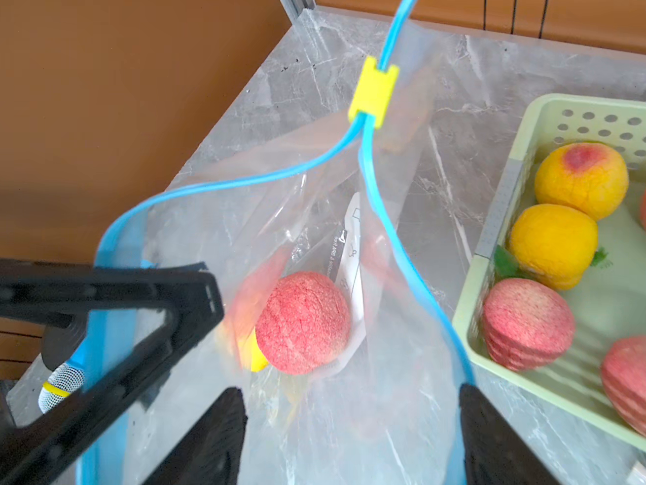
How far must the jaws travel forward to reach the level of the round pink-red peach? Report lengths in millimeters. 120 millimetres
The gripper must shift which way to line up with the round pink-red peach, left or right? Left
